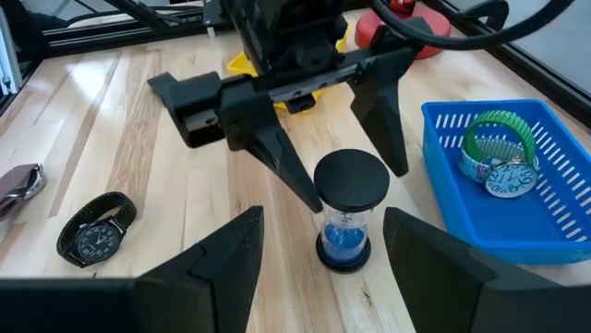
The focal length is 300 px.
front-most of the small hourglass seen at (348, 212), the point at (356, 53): small hourglass seen at (348, 212)
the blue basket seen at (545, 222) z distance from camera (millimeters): 256
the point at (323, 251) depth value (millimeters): 249
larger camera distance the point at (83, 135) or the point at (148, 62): point at (148, 62)
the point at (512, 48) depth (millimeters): 416
